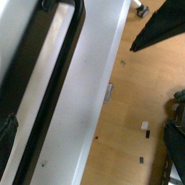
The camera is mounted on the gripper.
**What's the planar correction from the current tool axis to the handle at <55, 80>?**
left by 19 millimetres; up by 6 millimetres

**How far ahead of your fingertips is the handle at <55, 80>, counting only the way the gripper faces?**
29 millimetres

